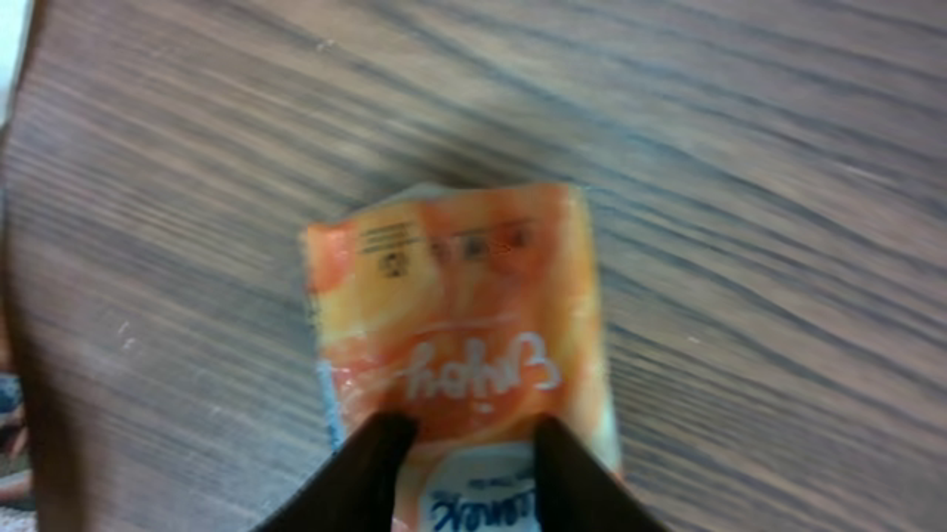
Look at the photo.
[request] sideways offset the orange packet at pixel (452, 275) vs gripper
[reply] left 0.003 metres
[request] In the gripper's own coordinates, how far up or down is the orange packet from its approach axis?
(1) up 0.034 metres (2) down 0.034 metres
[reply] (1) up 0.034 metres
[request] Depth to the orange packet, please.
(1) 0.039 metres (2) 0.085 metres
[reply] (2) 0.085 metres
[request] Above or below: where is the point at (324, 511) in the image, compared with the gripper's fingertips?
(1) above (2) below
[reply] (2) below
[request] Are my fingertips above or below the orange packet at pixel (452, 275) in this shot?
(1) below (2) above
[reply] (1) below
